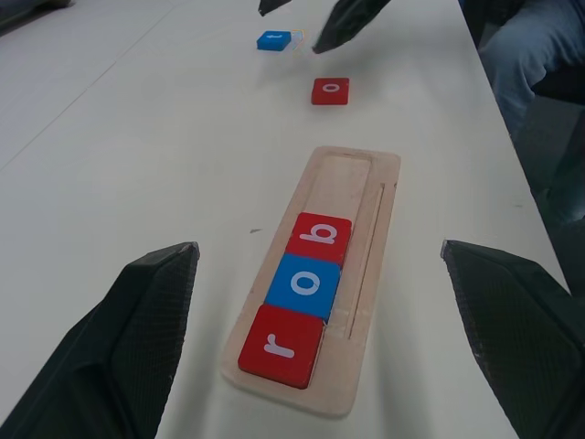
- Which sits closer to the camera, the long pale wooden tray located at x=345, y=183 or the small blue tile located at x=303, y=287, in this frame?
- the small blue tile
- 4 inches: is the long pale wooden tray located at x=345, y=183 wider than that?
- no
- Wider than 2 inches? I mean the small blue tile located at x=303, y=287.
- no
- Can you measure the long pale wooden tray located at x=345, y=183 to the small blue tile located at x=303, y=287?
- 2.9 inches
